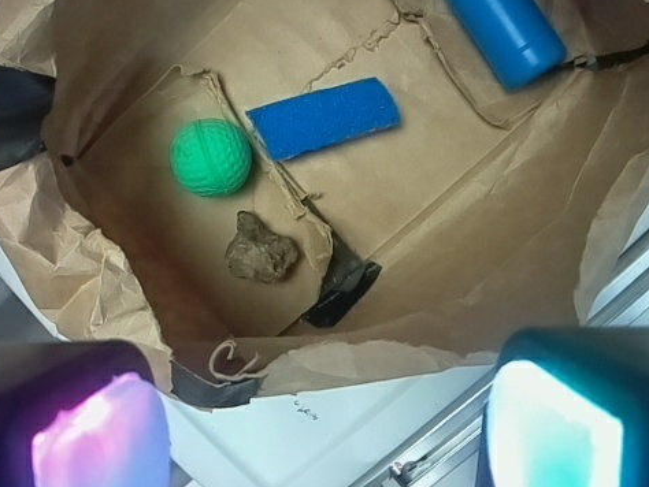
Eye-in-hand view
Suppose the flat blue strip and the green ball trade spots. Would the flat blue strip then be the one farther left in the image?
yes
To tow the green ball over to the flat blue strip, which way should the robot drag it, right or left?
right
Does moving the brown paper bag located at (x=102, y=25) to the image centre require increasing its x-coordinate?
yes
